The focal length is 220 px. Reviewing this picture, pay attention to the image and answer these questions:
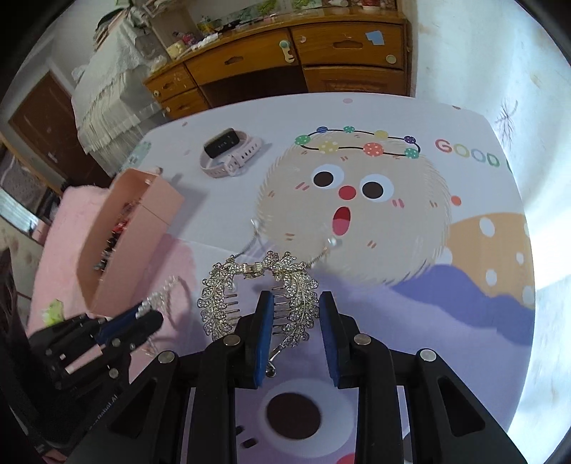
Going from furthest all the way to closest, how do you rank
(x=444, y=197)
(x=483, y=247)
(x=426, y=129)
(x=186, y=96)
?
1. (x=186, y=96)
2. (x=426, y=129)
3. (x=444, y=197)
4. (x=483, y=247)

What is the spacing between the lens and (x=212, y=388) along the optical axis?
4.9cm

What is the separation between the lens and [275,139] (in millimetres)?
232

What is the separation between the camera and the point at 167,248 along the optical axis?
0.21 m

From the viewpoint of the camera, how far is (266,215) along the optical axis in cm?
19.0

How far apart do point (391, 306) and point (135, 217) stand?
0.24m

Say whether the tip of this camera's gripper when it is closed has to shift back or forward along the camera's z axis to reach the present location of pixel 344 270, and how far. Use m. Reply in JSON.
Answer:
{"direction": "forward", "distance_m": 0.025}

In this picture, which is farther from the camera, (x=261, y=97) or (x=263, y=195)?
(x=261, y=97)

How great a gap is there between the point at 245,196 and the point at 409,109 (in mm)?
224

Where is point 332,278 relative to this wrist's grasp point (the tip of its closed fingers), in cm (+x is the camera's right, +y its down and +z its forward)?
(2.5, -1.4, 2.5)

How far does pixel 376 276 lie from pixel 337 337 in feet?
0.28

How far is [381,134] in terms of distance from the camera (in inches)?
7.80

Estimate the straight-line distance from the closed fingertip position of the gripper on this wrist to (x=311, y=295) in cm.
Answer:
1.3

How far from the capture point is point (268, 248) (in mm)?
176

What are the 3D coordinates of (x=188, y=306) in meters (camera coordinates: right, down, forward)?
(-0.095, 0.053, 0.175)

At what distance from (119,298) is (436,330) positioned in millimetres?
302

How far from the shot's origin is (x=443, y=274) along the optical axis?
0.437ft

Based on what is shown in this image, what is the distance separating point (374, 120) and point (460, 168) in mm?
109

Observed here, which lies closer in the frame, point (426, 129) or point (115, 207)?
point (426, 129)

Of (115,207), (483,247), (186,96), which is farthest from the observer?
(186,96)

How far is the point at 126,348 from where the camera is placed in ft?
0.35

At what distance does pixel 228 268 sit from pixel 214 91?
987mm

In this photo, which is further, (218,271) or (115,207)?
(115,207)

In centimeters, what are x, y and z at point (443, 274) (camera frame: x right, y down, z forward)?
(10.7, 2.0, 13.3)

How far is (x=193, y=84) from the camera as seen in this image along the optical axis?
2.343 feet

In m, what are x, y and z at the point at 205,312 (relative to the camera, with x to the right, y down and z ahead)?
(-0.058, 0.042, 0.129)

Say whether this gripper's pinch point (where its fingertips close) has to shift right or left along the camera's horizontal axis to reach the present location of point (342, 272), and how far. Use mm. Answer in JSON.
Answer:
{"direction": "right", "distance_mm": 32}
